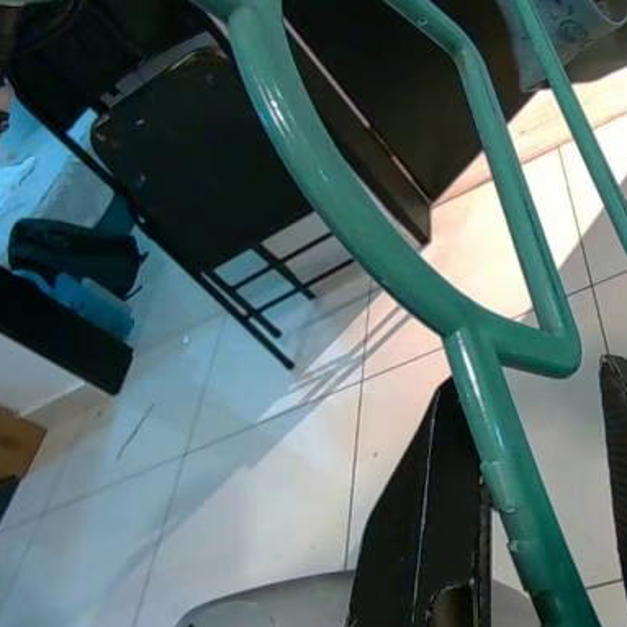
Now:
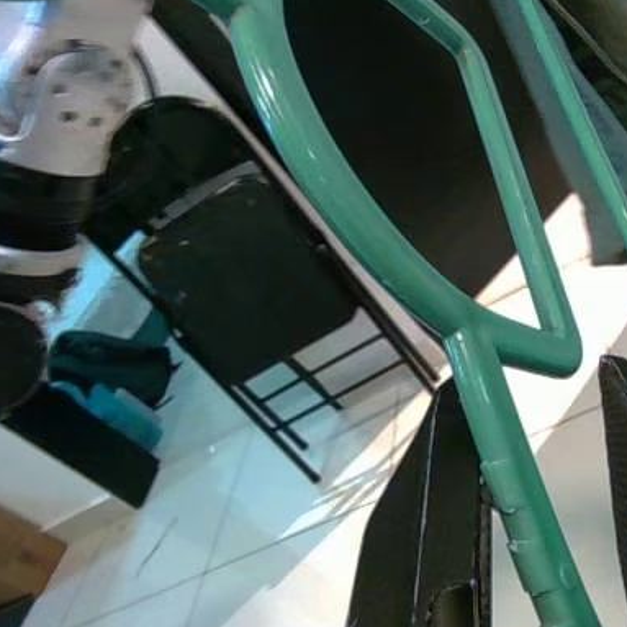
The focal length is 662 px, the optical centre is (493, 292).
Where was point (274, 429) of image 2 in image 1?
[246, 317]
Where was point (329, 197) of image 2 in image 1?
moved
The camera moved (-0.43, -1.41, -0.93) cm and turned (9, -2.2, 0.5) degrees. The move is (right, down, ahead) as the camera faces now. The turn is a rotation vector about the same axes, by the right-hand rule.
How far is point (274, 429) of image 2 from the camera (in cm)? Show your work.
Same point in image 1: (246, 317)
Lens distortion: small
Without the rotation = (246, 317) rotated by (-9, 2.2, -0.5) degrees = (271, 424)
Disparity in y = 424 - 429 = -5 px, too small to triangulate
Depth by eye ≈ 142.9 cm
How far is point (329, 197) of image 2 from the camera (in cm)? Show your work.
Same point in image 1: it moved, so can't triangulate
Depth by eye ≈ 8.3 cm
